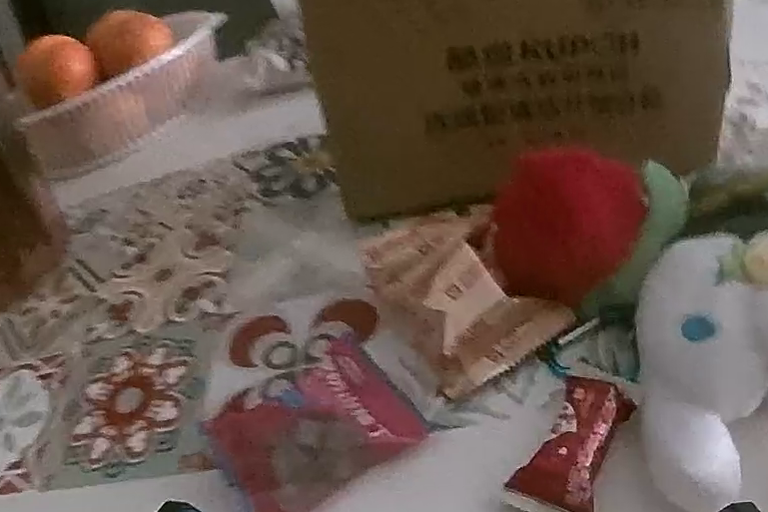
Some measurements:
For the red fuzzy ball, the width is 6.4 centimeters.
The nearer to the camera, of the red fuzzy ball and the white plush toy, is the white plush toy.
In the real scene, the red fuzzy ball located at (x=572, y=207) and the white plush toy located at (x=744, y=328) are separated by 8.8 centimeters, point to point.
